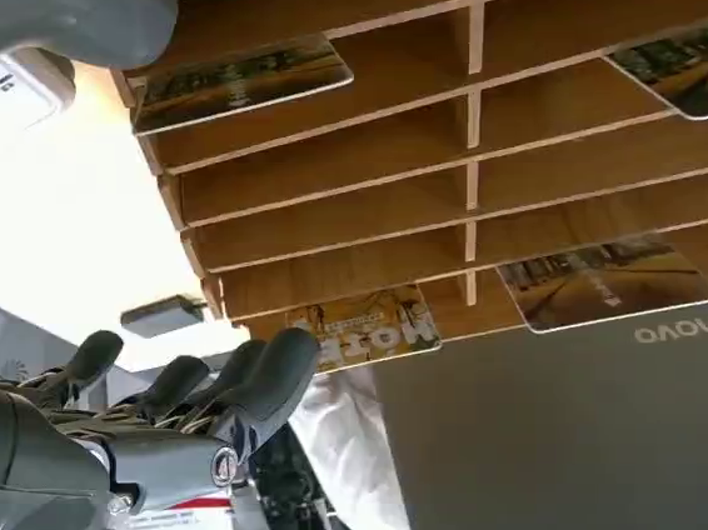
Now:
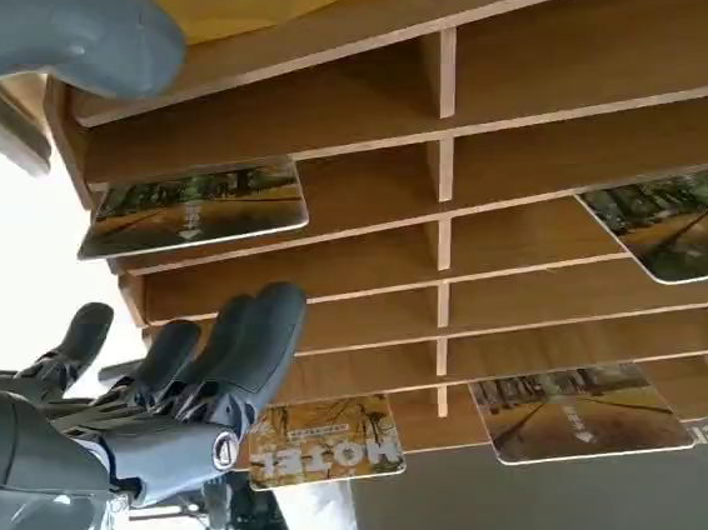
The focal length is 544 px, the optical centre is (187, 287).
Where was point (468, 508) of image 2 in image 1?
[493, 405]
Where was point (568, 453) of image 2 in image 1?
[597, 317]
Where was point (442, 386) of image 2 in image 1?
[471, 272]
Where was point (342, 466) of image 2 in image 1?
[379, 349]
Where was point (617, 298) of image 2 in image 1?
[643, 166]
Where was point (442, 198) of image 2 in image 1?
[471, 70]
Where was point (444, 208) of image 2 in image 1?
[474, 80]
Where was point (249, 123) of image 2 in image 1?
[281, 6]
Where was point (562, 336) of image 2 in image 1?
[587, 214]
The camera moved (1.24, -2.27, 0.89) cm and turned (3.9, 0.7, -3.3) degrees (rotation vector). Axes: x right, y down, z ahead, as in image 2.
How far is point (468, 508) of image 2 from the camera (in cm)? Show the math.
In image 1: (493, 405)
Lens distortion: small
Without the rotation = (493, 405) rotated by (-3.9, -0.7, 3.3) degrees = (481, 461)
Parallax in y = 461 - 508 = -47 px
Pixels from centre = 461 - 287 = 174 px
Depth = (focal length × move down - pixels from centre × move ahead) / parallax = (544 × (-2.27) - 174 × 0.89) / (-47) = (-1234.88 - 154.86) / (-47) = -1389.74 / (-47) = 29.6 cm
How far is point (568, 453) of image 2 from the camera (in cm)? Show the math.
In image 1: (597, 317)
Lens distortion: small
Without the rotation = (597, 317) rotated by (-3.9, -0.7, 3.3) degrees = (586, 377)
Parallax in y = 377 - 453 = -76 px
Pixels from centre = 377 - 287 = 90 px
Depth = (focal length × move down - pixels from centre × move ahead) / parallax = (544 × (-2.27) - 90 × 0.89) / (-76) = (-1234.88 - 80.1) / (-76) = -1314.98 / (-76) = 17.3 cm
